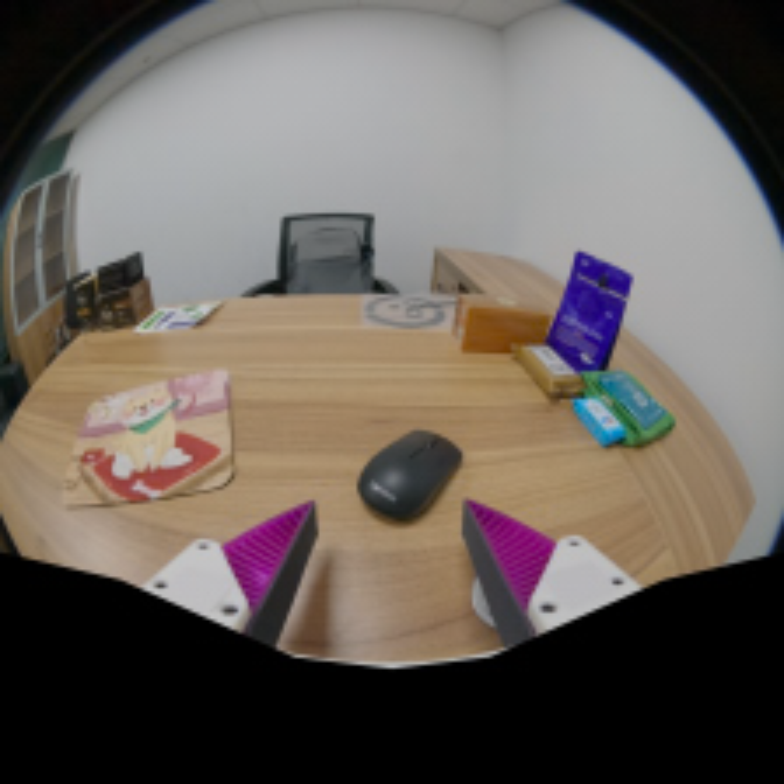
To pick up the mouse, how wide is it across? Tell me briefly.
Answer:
2.3 inches or so.
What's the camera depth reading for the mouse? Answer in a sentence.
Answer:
That's 9.3 inches.
